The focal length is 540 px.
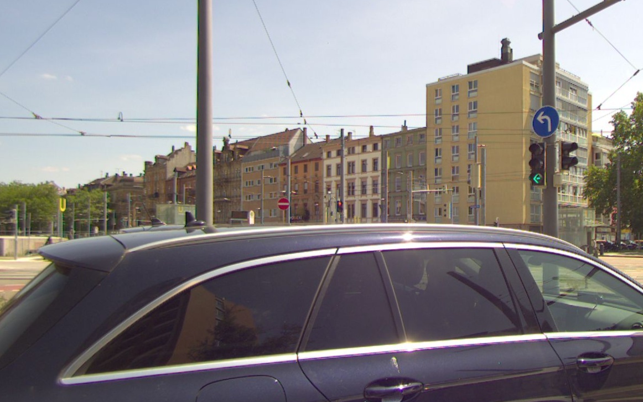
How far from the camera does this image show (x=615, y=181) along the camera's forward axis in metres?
58.0

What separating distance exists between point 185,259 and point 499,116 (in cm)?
7062

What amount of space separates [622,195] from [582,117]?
1922 centimetres

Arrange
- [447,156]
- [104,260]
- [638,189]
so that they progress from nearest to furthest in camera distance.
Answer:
[104,260], [638,189], [447,156]

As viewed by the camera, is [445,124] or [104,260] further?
[445,124]

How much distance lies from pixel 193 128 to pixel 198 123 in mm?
125

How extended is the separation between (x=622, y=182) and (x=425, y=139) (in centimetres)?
2749

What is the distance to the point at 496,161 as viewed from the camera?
223ft

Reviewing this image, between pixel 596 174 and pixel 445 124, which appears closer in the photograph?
pixel 596 174

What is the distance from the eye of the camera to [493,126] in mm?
68516

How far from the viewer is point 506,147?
66846mm

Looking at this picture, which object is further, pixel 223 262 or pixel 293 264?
pixel 293 264

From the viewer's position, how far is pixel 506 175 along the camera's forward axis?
66.8 m

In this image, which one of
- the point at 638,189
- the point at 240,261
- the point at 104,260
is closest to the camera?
the point at 104,260

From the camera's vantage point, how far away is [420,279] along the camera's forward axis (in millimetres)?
3198

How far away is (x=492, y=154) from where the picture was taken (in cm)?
6842

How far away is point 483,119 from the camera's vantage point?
69.9 metres

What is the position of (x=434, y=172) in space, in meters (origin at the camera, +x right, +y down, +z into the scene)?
(15.97, -3.87, 76.03)

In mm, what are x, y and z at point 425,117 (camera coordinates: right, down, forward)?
(15016, -11564, 77606)

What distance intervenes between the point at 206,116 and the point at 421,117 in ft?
232

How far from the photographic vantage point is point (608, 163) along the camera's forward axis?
65709mm

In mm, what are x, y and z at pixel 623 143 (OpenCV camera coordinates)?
(37830, -7046, 64422)

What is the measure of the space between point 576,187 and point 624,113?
12.0 m
